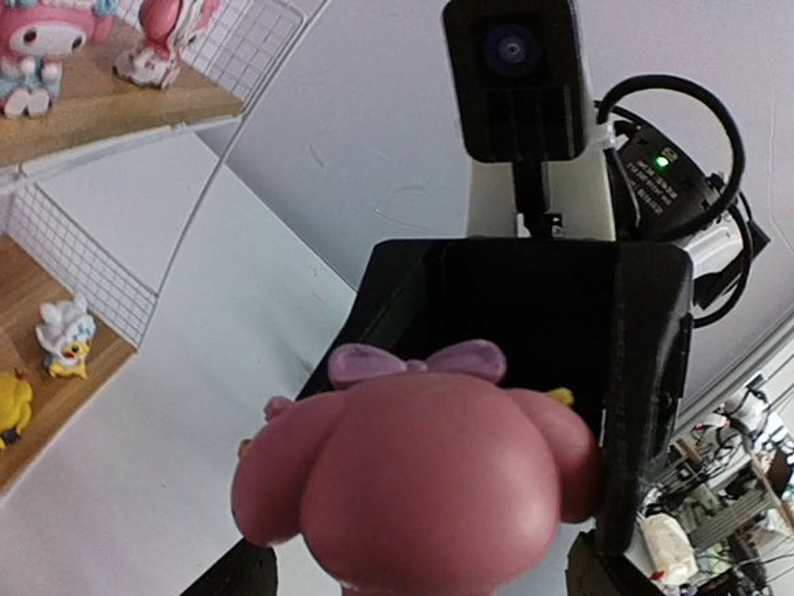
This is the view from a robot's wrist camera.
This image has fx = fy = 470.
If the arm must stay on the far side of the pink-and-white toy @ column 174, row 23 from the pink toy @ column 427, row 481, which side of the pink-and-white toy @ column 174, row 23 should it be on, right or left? left
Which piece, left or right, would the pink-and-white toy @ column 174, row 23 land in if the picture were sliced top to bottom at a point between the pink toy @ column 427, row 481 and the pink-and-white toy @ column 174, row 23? left
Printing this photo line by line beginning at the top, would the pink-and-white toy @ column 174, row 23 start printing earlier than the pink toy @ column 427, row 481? yes
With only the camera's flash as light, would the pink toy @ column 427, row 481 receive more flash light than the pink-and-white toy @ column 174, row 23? yes
